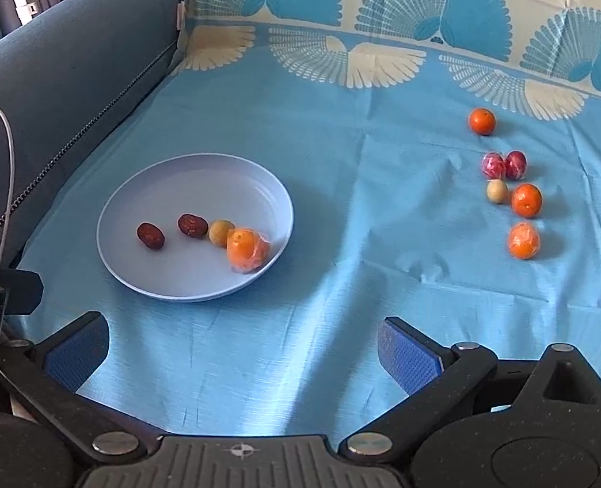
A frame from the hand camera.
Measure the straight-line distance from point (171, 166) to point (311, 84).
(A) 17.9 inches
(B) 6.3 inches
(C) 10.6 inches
C
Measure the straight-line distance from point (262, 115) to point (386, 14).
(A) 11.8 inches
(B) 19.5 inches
A
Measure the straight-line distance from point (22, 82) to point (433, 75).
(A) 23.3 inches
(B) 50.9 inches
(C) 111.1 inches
A
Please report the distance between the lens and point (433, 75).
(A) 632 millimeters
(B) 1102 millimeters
A
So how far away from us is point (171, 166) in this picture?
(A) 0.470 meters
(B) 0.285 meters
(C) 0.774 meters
A
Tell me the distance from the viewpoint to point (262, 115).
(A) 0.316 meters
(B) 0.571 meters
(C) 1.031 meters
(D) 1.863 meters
B
